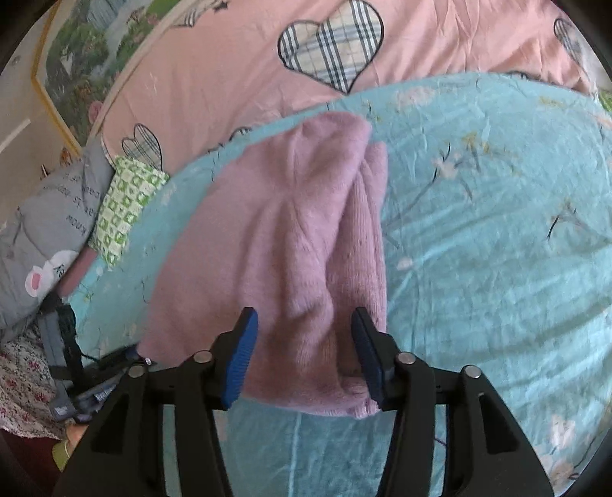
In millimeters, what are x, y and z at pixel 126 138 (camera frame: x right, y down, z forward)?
(-546, -353, 512)

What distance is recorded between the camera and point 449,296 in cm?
12.5

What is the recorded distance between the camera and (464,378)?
5.9cm

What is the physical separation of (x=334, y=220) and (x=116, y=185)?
782 mm

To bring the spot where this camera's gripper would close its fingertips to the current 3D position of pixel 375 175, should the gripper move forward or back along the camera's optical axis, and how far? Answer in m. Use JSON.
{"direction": "forward", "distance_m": 0.069}

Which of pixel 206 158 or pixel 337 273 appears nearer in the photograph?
pixel 337 273

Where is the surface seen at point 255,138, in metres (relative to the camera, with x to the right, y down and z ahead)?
(-0.092, -0.221, 0.413)

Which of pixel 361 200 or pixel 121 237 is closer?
pixel 361 200

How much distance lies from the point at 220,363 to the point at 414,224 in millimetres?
167

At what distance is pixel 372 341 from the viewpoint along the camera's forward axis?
0.287ft

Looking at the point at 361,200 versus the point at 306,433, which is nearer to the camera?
the point at 306,433

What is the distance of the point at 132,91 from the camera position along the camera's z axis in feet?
1.261

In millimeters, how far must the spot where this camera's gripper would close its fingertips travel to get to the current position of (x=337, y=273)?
34

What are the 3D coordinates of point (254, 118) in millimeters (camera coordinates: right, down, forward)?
(-102, -284, 434)

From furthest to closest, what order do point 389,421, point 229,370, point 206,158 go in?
point 206,158 → point 389,421 → point 229,370

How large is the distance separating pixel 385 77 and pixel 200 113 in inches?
15.54

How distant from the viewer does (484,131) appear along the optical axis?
0.173m

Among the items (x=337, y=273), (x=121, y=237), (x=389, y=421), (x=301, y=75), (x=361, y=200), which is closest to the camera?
(x=389, y=421)

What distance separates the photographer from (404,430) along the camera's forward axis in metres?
0.044

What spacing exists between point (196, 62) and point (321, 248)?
0.484 m

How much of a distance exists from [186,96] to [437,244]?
550mm

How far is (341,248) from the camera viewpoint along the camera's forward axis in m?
0.150

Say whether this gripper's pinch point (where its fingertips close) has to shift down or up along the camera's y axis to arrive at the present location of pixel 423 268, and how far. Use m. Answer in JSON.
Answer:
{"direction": "up", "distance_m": 0.026}

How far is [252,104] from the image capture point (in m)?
0.405

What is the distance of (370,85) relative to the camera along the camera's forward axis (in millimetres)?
333

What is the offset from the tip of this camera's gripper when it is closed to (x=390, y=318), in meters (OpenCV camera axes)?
(0.054, 0.005, 0.009)

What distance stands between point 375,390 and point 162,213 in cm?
58.1
